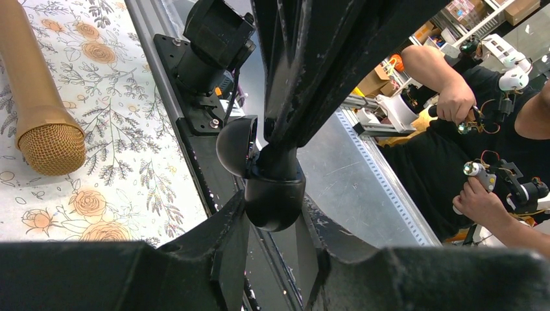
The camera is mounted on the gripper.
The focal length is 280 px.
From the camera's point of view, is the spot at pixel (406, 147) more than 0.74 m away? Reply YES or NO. YES
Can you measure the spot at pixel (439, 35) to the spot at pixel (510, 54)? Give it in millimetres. approx. 3230 mm
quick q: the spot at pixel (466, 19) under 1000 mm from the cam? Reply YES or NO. NO
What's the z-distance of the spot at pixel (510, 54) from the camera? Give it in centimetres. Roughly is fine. approx. 67 cm
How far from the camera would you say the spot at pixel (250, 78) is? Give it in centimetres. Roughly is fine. approx. 58 cm
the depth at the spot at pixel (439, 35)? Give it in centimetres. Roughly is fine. approx. 331 cm
